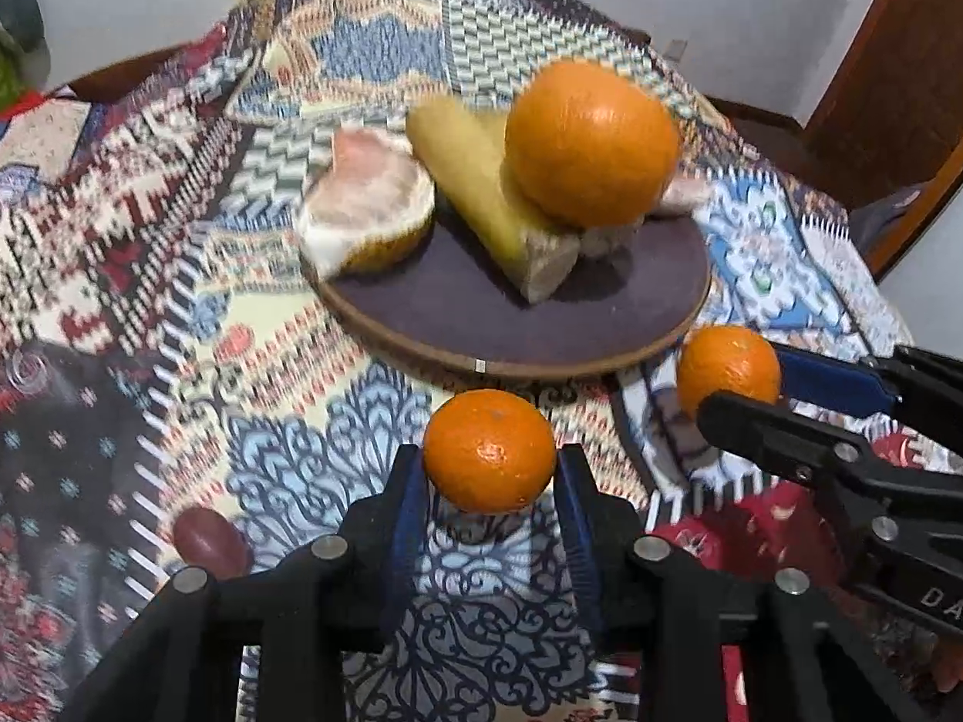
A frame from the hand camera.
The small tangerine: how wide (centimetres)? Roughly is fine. ~3 cm
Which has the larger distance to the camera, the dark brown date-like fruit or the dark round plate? the dark round plate
